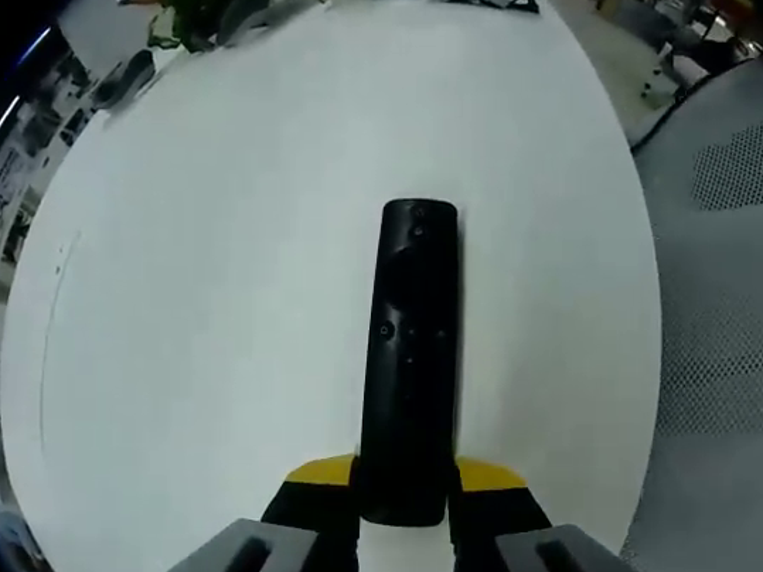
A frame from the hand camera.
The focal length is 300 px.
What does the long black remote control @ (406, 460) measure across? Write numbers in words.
Thirty-five millimetres
